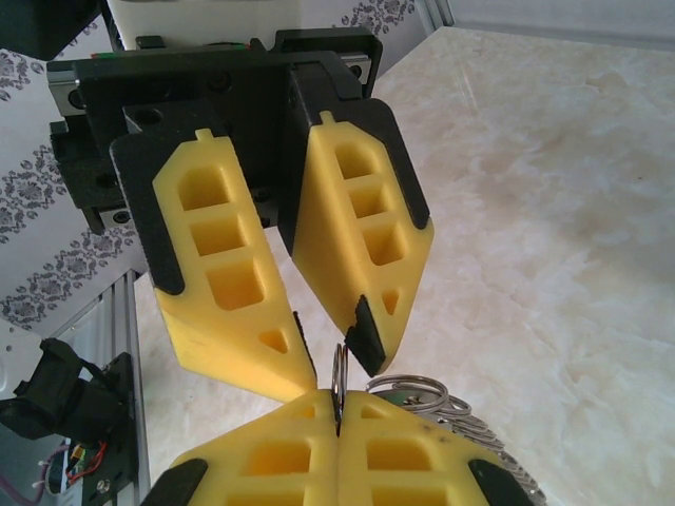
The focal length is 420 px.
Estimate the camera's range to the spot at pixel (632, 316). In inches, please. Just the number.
11.6
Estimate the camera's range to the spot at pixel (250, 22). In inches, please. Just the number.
5.5
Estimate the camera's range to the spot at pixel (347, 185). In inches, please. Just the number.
4.2
